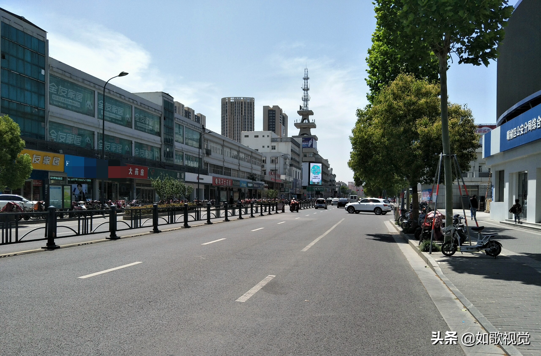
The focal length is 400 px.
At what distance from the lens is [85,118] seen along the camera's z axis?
39.2m

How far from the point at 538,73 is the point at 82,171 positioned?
3599 centimetres

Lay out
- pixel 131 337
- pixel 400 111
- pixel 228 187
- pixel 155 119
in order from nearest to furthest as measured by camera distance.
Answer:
pixel 131 337 < pixel 400 111 < pixel 155 119 < pixel 228 187

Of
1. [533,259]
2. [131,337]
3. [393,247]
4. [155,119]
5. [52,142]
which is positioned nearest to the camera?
[131,337]

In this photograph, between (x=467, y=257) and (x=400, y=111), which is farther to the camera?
(x=400, y=111)

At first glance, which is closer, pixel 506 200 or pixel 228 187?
pixel 506 200

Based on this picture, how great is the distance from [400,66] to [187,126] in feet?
153

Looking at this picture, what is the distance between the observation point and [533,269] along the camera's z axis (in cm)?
903

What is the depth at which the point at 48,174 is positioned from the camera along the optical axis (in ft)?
110

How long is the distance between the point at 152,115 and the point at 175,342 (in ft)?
170

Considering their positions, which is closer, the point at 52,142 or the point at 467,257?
the point at 467,257

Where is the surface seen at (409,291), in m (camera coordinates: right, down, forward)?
(2.51, 2.06, 7.29)

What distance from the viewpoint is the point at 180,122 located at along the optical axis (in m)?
60.0

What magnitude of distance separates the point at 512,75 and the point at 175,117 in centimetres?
4397

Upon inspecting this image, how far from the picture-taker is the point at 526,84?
22938 millimetres

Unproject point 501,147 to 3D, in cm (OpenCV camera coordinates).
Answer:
(1441, -188, 2514)

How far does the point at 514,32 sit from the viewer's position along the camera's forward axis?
2527cm

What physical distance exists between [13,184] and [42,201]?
212 cm

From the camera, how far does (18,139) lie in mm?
26312

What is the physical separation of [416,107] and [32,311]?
16.5 metres

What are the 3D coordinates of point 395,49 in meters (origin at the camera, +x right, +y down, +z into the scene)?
(3.87, -3.98, 12.45)

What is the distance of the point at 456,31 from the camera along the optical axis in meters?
10.9

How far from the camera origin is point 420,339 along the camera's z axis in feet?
15.7
